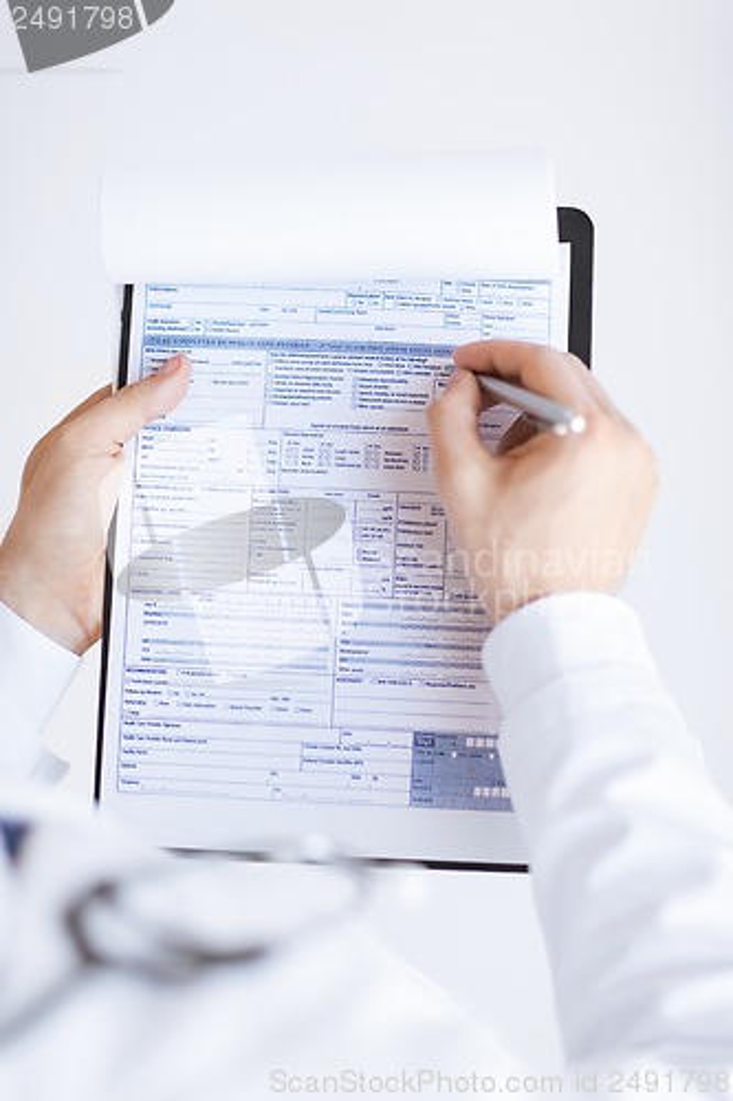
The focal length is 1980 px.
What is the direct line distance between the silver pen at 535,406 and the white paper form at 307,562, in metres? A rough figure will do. 0.15 meters
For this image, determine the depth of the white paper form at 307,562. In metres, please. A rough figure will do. 0.97 meters
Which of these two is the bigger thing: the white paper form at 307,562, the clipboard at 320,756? the clipboard
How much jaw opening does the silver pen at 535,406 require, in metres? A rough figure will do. 0.01 meters
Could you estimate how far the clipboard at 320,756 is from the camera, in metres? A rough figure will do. 0.97 meters
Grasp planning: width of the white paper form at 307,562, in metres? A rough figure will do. 0.17 meters
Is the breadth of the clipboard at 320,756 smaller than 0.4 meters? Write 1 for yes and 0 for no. 1
